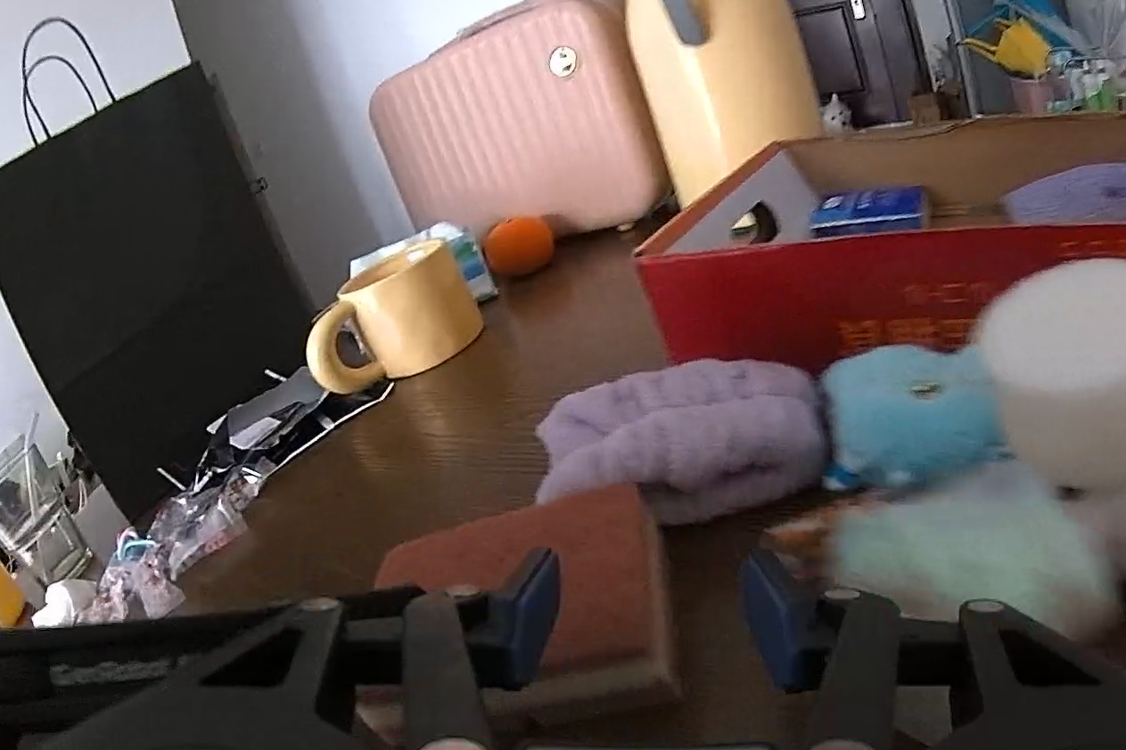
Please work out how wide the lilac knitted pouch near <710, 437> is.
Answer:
5.8 cm
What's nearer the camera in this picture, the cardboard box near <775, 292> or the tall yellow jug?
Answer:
the cardboard box
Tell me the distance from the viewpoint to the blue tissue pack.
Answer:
39.2 cm
